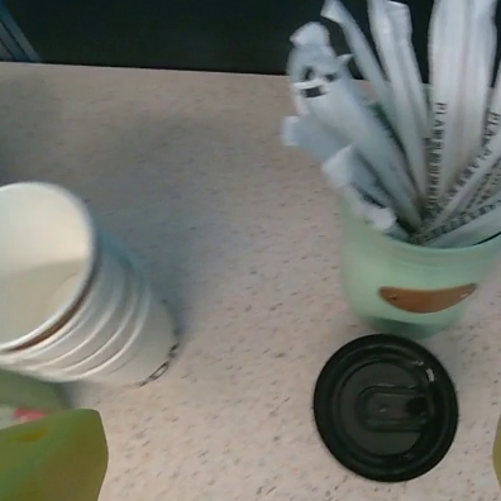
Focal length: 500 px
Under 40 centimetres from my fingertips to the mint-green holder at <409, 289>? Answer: yep
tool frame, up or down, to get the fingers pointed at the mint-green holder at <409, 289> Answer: down
